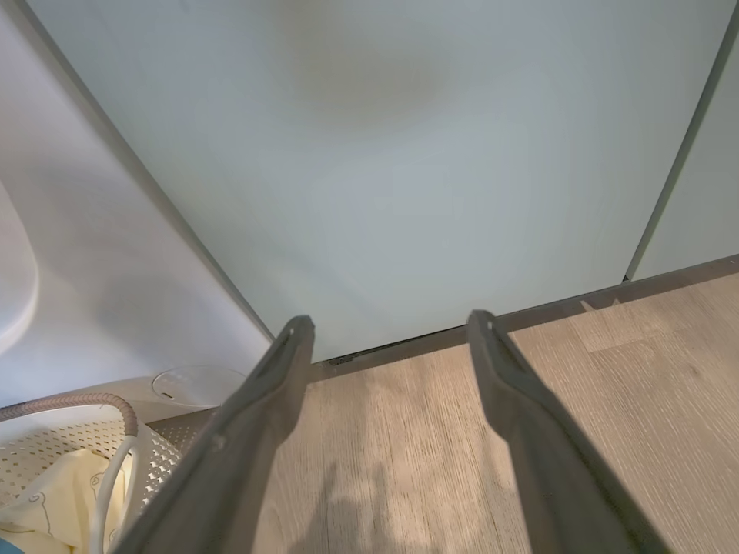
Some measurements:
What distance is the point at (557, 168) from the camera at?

30.6 centimetres

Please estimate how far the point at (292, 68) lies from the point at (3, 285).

33.0 centimetres

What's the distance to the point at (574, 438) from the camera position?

6.5 centimetres

